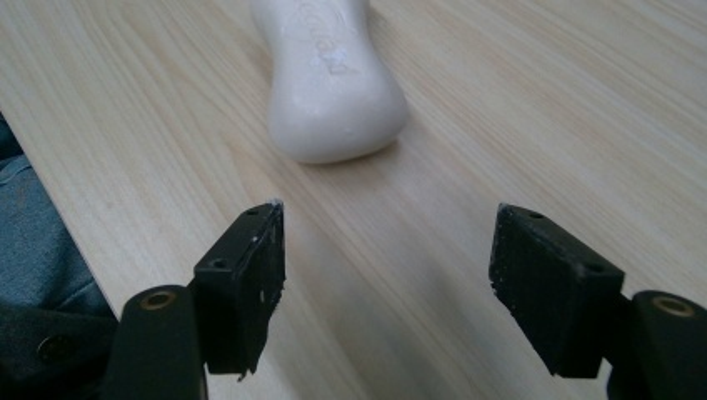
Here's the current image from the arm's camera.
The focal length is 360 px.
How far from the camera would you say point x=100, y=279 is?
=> 13.3 cm, roughly.
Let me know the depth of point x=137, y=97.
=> 16.2 cm from the camera.
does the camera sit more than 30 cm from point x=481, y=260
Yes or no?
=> No.
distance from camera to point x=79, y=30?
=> The camera is 17.7 cm from point x=79, y=30.
